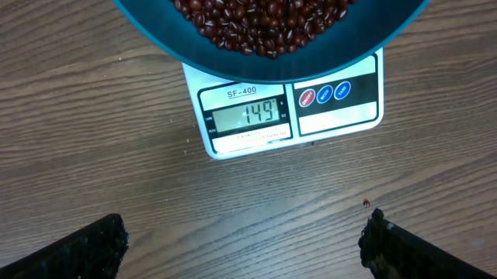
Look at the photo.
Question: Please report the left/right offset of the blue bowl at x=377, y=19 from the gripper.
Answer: Just about 69 mm right.

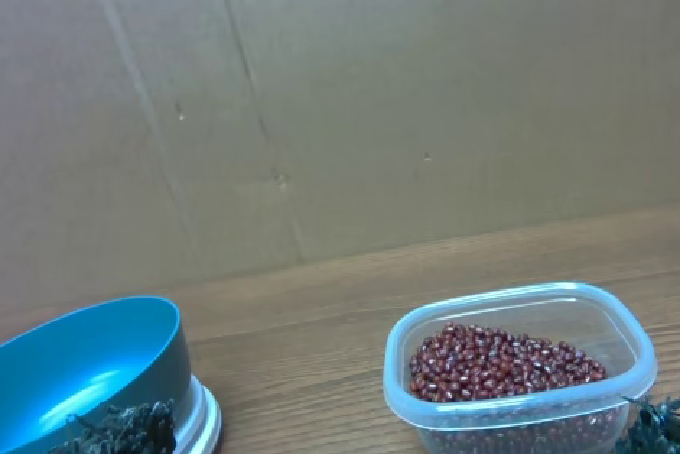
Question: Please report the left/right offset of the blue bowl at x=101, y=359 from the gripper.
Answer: Just about 257 mm left.

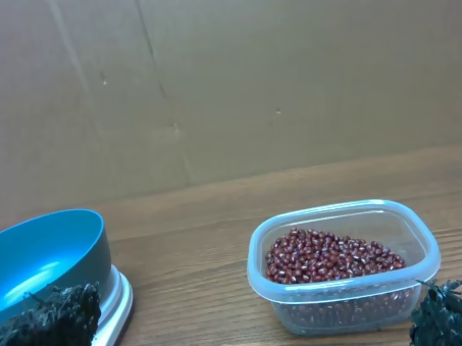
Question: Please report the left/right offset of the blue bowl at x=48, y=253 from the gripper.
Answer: Just about 257 mm left.

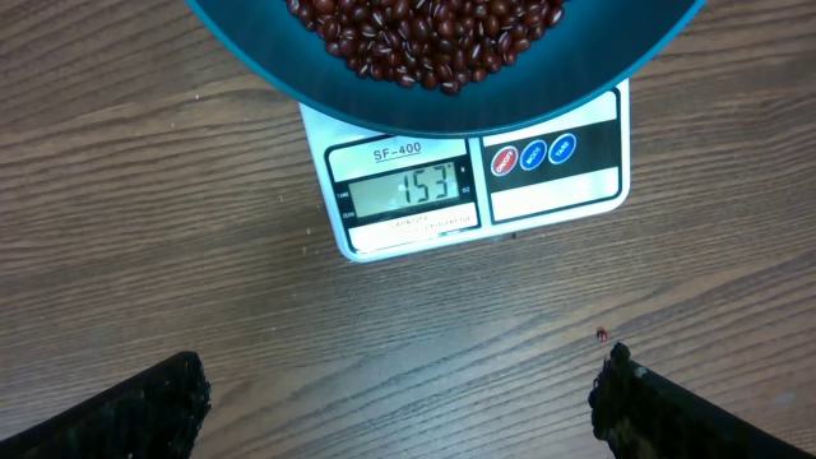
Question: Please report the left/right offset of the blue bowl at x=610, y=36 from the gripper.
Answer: Just about 67 mm right.

